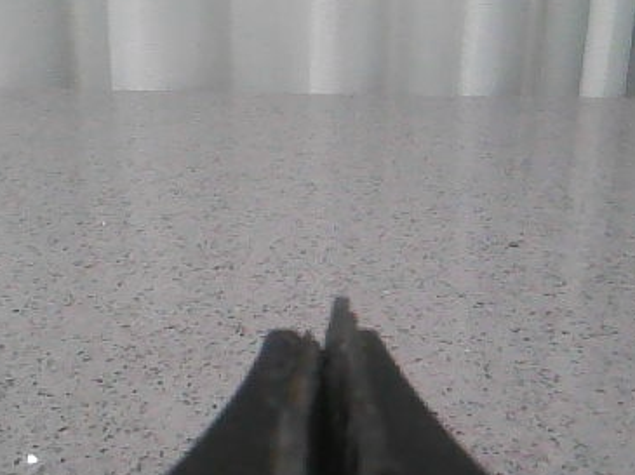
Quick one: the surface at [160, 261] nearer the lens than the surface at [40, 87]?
Yes
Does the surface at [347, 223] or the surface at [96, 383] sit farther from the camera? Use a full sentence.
Seen from the camera, of the surface at [347, 223] and the surface at [96, 383] the further one is the surface at [347, 223].
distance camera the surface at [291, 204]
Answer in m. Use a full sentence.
Seen from the camera, the surface at [291, 204] lies at a depth of 0.48 m.
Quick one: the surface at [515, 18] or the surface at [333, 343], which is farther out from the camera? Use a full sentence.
Between the surface at [333, 343] and the surface at [515, 18], the one lying at greater depth is the surface at [515, 18].
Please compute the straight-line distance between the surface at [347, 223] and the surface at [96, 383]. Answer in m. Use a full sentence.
Measured point to point, the surface at [347, 223] and the surface at [96, 383] are 0.18 m apart.
